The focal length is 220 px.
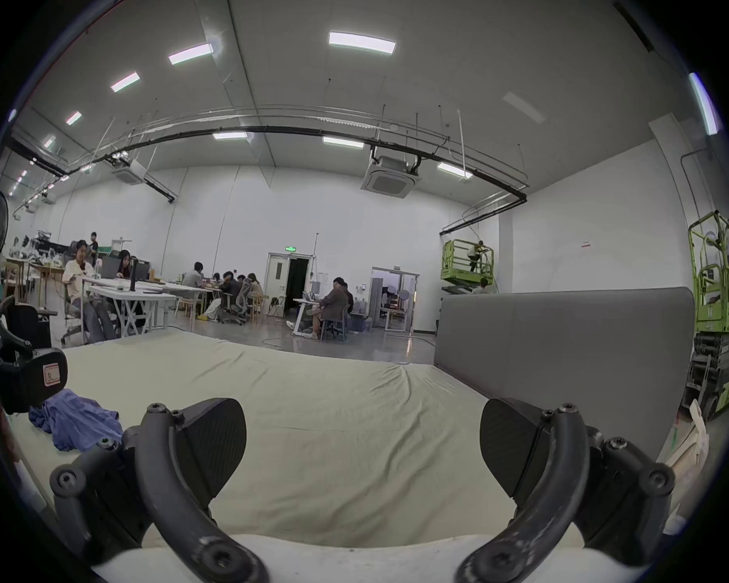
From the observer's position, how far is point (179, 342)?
1.027 metres

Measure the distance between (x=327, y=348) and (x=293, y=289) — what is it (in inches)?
151.51

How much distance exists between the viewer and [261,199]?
6.871 metres

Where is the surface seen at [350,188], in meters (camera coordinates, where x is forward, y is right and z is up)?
(7.438, -0.506, 3.664)

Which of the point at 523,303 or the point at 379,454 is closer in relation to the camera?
the point at 379,454

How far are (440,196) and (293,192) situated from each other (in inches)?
220.28

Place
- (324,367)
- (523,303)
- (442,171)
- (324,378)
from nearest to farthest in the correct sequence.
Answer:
1. (523,303)
2. (324,378)
3. (324,367)
4. (442,171)

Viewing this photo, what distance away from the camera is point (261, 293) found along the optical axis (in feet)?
18.359

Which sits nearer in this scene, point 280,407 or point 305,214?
point 280,407

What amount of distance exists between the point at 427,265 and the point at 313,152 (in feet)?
18.050

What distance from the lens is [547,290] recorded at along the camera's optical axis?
5.361 meters

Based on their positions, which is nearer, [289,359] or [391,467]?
[391,467]

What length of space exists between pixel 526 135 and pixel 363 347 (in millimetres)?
6474

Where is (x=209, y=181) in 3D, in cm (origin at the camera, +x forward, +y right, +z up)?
(647.8, -584.8, 418.0)

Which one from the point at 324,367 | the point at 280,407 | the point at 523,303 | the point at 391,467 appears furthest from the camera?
the point at 324,367

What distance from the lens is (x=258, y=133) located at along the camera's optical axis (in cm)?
476.4

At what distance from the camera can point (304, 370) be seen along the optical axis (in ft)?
3.578

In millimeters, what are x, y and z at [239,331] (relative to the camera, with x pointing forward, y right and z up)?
(3841, -2419, -771)

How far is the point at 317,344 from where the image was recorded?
4081 mm

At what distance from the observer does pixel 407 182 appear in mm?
4076

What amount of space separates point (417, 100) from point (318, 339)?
569.7 cm

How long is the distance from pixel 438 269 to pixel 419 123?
16.541 ft

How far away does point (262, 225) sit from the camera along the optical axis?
22.549 ft
